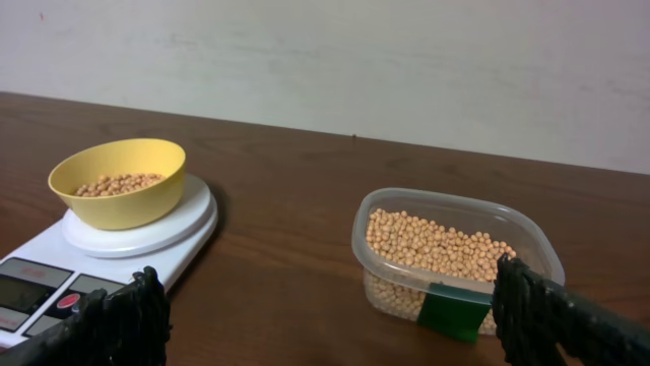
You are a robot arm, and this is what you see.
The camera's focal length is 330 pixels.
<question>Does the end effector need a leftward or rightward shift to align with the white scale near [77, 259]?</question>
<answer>left</answer>
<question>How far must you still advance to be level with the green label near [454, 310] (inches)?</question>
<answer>4.5 inches</answer>
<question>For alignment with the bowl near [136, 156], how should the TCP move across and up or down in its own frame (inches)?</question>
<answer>left by 8.2 inches and down by 2.1 inches</answer>
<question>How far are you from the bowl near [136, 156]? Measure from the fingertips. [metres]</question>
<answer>0.345 metres</answer>
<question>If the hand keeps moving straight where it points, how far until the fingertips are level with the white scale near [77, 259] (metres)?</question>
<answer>0.164 metres</answer>
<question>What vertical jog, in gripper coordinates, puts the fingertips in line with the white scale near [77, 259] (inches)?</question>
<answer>down by 4.5 inches</answer>
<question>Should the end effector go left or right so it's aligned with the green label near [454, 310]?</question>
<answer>right</answer>
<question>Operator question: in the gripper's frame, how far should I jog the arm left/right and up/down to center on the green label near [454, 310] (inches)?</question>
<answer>right by 3.9 inches and down by 4.8 inches</answer>
